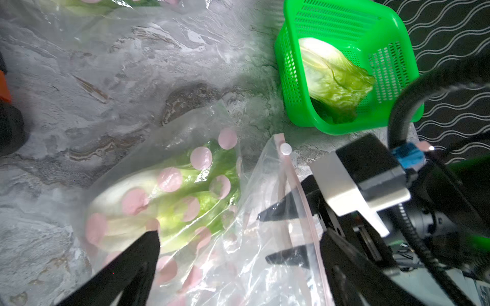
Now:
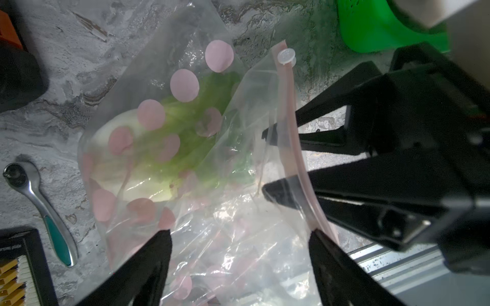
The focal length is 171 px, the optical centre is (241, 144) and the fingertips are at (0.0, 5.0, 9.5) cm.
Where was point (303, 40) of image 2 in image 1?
[264, 115]
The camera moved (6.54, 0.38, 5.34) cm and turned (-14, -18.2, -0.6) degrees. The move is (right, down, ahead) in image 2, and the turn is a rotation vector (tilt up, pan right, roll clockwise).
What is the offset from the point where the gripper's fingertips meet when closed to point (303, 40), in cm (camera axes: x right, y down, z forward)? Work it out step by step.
Match in image 1: (264, 115)
Lens distortion: small
Without the rotation = (264, 115) rotated by (14, 18.2, 0.6) degrees = (329, 64)
Parallax in x = 329 - 303 = 26 px
Pixels from centre = 329 - 241 = 88 px
Depth = (focal length * move right - pixels from centre * move ahead) / parallax = (171 * 6.54 - 88 * 5.34) / 26 = (1118.34 - 469.92) / 26 = 648.42 / 26 = 24.9 cm
Right of the camera ~ 9.0 cm
Down from the camera ~ -14.1 cm
From the fingertips = (right, down, depth) - fingertips = (9.0, -14.1, 24.9) - (0.0, 5.0, 9.5) = (9.0, -19.1, 15.4) cm
If I closed now, would that point be between the fingertips? no
